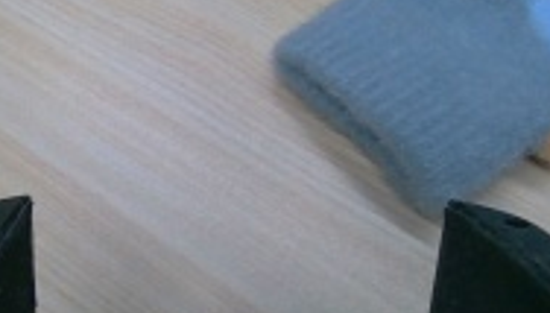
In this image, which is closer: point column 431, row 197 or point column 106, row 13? point column 431, row 197
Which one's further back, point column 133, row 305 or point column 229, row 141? point column 229, row 141
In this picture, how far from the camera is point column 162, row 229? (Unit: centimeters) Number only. 14.2
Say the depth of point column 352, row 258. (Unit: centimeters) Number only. 14.1
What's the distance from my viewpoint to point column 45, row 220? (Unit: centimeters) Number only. 14.2
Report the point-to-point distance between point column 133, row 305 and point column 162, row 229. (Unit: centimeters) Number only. 1.9
